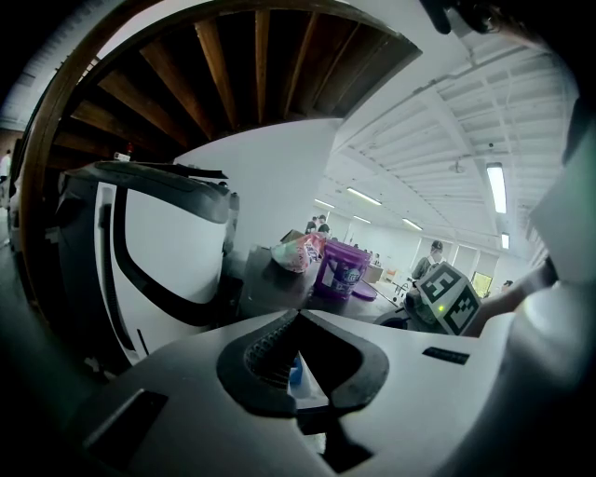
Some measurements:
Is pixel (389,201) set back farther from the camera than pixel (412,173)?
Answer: Yep
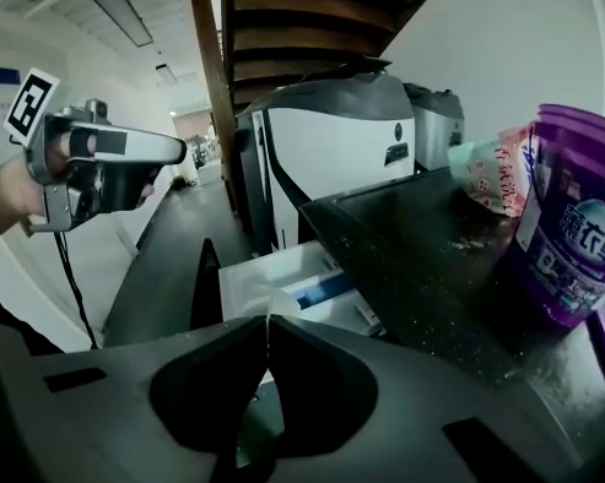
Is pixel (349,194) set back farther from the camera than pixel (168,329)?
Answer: Nope
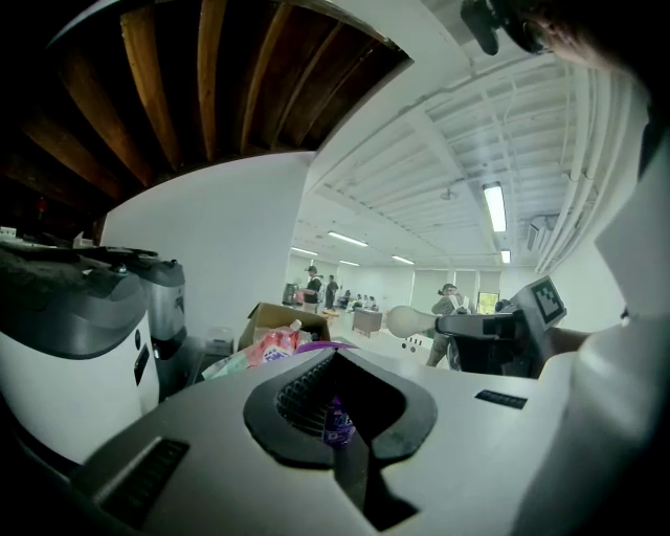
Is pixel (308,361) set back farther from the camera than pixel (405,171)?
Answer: Nope
